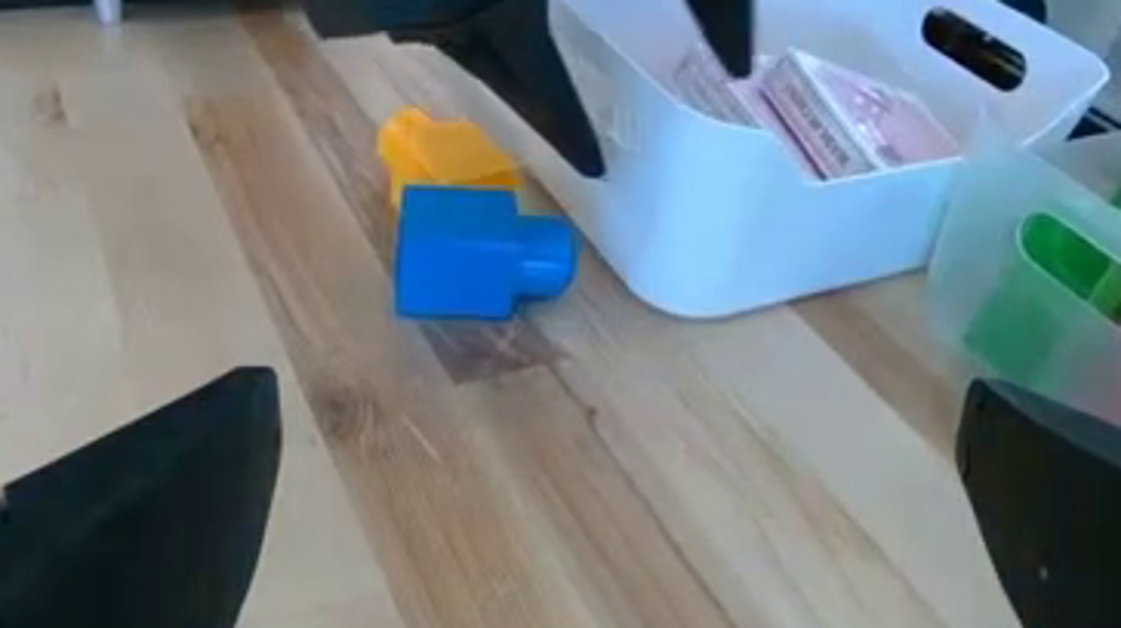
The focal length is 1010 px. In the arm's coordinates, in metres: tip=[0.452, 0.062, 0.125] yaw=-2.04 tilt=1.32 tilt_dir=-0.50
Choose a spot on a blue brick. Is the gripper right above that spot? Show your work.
Blue brick: at (478, 257)
Going straight down, the gripper lands: below the image
Error right in the image: about -0.016 m
Error up in the image: about 0.179 m
Image right, in the arm's axes = (cos(yaw), sin(yaw)) = (cos(-2.04), sin(-2.04)) = (-0.452, -0.892)
Image up, in the arm's axes = (-sin(yaw), cos(yaw)) = (0.892, -0.452)
Move = error right * image right + error up * image up = -0.016 * (-0.452, -0.892) + 0.179 * (0.892, -0.452) = (0.167, -0.067) m
New position = tip + move = (0.452, 0.062) + (0.167, -0.067) = (0.619, -0.005) m
Distance to move = sqrt(0.167^2 + (-0.067)^2) = 0.180 m
Lined up (within 0.02 m)? 0.180 >= 0.02, so no
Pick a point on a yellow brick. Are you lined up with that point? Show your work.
Yellow brick: at (448, 152)
Going straight down, the gripper lands: below the image
Error right in the image: about -0.030 m
Error up in the image: about 0.236 m
Image right, in the arm's axes = (cos(yaw), sin(yaw)) = (cos(-2.04), sin(-2.04)) = (-0.452, -0.892)
Image up, in the arm's axes = (-sin(yaw), cos(yaw)) = (0.892, -0.452)
Move = error right * image right + error up * image up = -0.030 * (-0.452, -0.892) + 0.236 * (0.892, -0.452) = (0.224, -0.080) m
New position = tip + move = (0.452, 0.062) + (0.224, -0.080) = (0.676, -0.018) m
Distance to move = sqrt(0.224^2 + (-0.080)^2) = 0.238 m
Lined up (within 0.02 m)? 0.238 >= 0.02, so no
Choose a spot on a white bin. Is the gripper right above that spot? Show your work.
White bin: at (746, 226)
Going straight down, the gripper lands: below the image
Error right in the image: about 0.070 m
Error up in the image: about 0.194 m
Image right, in the arm's axes = (cos(yaw), sin(yaw)) = (cos(-2.04), sin(-2.04)) = (-0.452, -0.892)
Image up, in the arm's axes = (-sin(yaw), cos(yaw)) = (0.892, -0.452)
Move = error right * image right + error up * image up = 0.070 * (-0.452, -0.892) + 0.194 * (0.892, -0.452) = (0.141, -0.150) m
New position = tip + move = (0.452, 0.062) + (0.141, -0.150) = (0.593, -0.088) m
Distance to move = sqrt(0.141^2 + (-0.150)^2) = 0.206 m
Lined up (within 0.02 m)? 0.206 >= 0.02, so no
